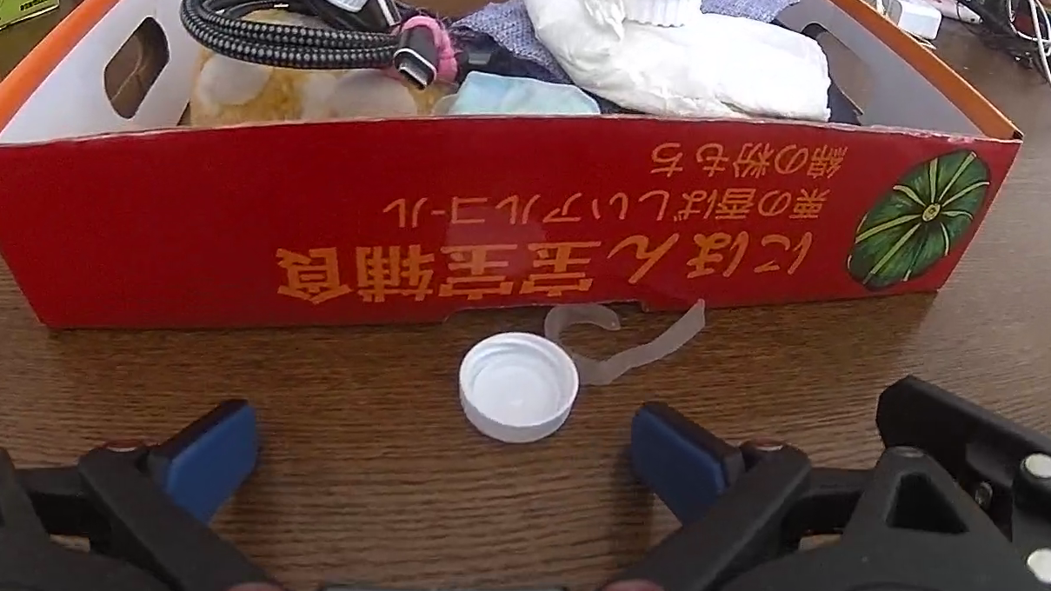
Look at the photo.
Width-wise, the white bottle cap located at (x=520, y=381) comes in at 1 inch.
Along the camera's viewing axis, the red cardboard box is 6 inches out.
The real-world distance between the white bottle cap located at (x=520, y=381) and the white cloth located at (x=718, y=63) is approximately 5 inches.
